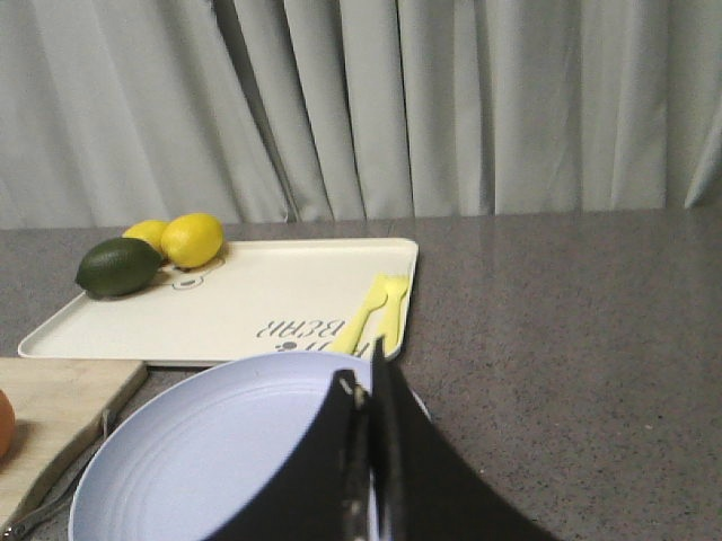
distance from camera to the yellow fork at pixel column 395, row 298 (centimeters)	56.5
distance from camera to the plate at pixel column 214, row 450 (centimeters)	40.0
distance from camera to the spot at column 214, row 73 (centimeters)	76.1
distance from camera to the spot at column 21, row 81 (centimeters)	81.7
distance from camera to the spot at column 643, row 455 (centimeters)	36.1
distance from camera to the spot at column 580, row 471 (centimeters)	35.5
